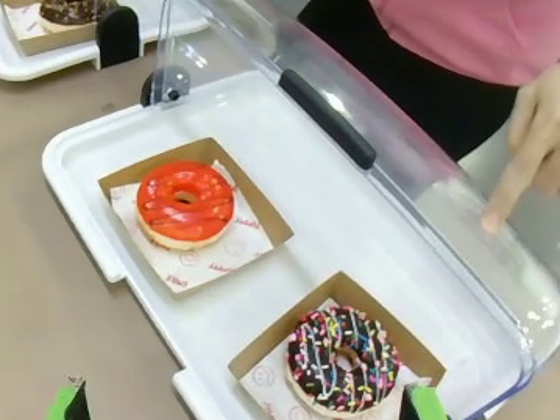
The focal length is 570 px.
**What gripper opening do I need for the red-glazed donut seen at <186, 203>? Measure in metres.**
The red-glazed donut seen at <186, 203>: about 0.086 metres.

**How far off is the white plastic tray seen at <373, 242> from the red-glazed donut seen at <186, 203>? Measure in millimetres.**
Around 190 millimetres.

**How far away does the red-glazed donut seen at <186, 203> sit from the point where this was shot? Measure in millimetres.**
I'd estimate 528 millimetres.

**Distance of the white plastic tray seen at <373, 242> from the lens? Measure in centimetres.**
Depth: 55.5 centimetres.

